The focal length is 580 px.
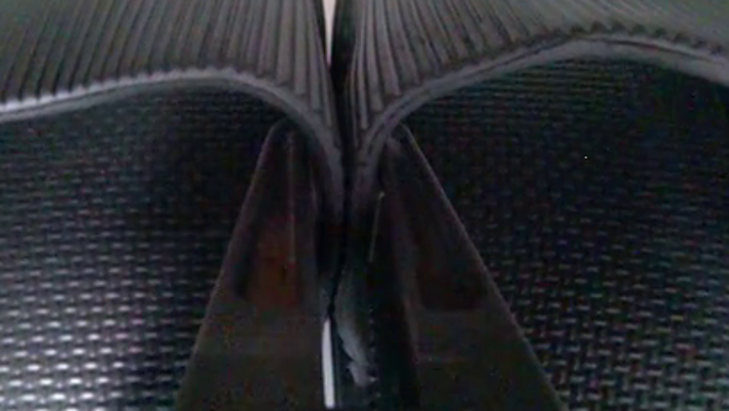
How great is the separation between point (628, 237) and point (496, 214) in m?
0.031

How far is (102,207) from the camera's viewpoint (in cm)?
13.6

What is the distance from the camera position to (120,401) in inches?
4.73

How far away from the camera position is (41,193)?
13.5cm

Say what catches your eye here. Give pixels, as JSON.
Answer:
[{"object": "black ribbed rubber slippers", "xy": [139, 54]}]

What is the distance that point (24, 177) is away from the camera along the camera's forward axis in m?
0.136

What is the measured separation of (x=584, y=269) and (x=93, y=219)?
0.387ft

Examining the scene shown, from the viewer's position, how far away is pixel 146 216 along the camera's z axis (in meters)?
0.137

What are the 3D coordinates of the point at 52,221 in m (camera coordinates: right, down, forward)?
(-0.075, 0.004, 0.133)

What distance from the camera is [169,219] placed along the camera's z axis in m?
0.138

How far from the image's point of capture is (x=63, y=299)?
0.415 feet

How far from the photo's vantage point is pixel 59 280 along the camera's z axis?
0.420 feet

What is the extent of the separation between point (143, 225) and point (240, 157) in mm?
29

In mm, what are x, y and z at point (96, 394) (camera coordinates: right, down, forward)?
(-56, 40, 120)
